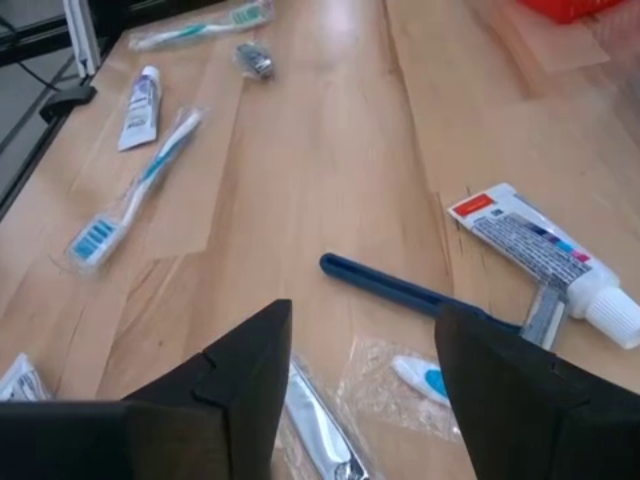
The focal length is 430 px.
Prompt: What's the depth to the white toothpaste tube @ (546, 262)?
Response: 0.181 m

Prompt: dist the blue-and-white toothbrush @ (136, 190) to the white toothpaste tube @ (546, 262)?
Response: 0.267 m

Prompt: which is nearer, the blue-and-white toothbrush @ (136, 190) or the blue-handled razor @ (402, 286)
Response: The blue-handled razor

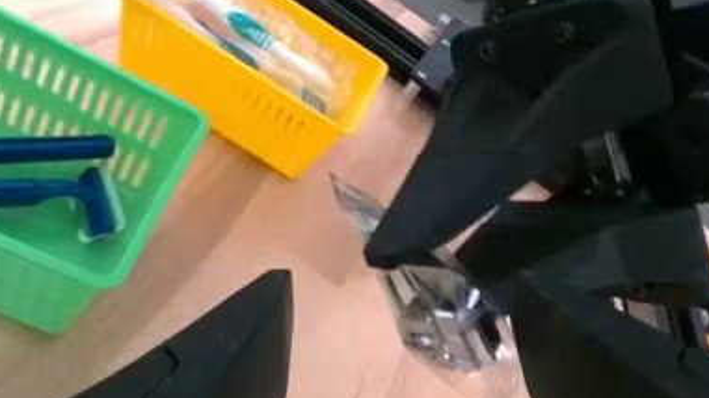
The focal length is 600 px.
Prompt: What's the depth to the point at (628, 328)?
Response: 0.079 m

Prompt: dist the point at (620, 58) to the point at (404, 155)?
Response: 0.329 m

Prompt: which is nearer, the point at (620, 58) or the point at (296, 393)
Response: The point at (620, 58)

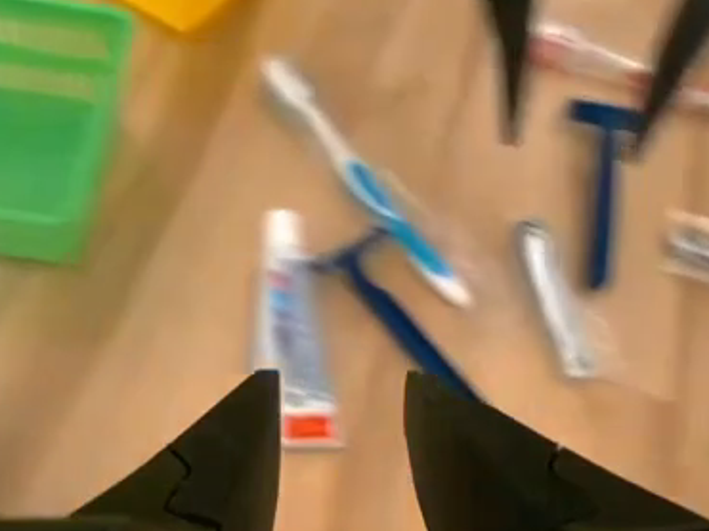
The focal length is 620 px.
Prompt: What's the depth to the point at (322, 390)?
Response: 0.253 m

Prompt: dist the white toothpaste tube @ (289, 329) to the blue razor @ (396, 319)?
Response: 0.050 m

